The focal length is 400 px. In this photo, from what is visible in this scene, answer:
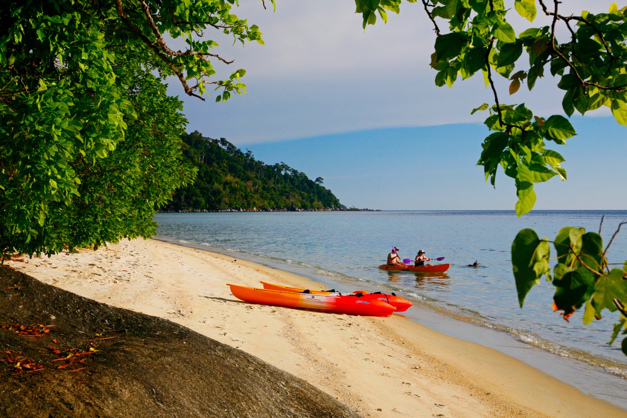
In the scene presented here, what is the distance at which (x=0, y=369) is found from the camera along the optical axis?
2766mm

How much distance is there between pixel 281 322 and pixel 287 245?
104 feet

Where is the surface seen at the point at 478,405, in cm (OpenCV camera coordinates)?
(286, 341, 688)

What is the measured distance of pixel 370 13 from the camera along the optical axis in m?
2.08

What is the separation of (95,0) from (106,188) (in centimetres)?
681

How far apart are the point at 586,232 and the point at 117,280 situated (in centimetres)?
1339

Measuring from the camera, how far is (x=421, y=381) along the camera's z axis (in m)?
7.57

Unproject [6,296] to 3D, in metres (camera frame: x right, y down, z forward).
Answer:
(-3.16, 0.90, 4.07)

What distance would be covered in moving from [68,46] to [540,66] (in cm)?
441

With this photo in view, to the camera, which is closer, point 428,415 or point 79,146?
point 79,146

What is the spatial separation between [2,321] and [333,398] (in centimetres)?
339

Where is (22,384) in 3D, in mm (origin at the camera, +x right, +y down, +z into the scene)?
(-1966, 1186, 2670)

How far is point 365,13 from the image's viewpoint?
6.79 feet

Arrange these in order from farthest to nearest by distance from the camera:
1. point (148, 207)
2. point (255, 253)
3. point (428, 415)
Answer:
point (255, 253)
point (148, 207)
point (428, 415)

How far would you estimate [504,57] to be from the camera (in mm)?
1514

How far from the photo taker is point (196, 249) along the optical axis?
3094cm

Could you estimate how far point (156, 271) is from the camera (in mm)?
15477

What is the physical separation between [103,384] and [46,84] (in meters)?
3.19

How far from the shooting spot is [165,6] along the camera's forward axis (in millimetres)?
4586

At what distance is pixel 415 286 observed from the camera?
67.5 ft

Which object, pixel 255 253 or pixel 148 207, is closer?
pixel 148 207

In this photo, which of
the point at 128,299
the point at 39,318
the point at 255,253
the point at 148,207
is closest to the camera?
the point at 39,318

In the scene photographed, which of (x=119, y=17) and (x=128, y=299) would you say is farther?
(x=128, y=299)
